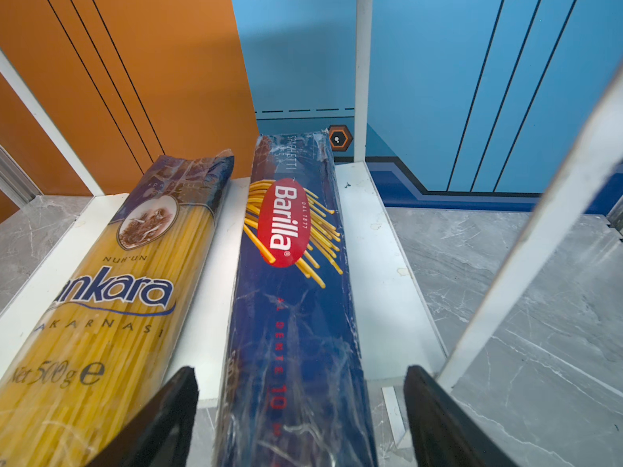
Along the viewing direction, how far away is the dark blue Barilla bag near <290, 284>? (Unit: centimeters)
12.8 centimeters
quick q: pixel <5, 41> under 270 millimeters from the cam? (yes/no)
no
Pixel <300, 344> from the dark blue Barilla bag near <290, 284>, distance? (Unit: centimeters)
2.8 centimeters
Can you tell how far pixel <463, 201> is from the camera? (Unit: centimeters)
47.7 centimeters
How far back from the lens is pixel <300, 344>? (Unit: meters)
0.108 meters
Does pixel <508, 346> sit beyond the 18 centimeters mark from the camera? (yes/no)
yes
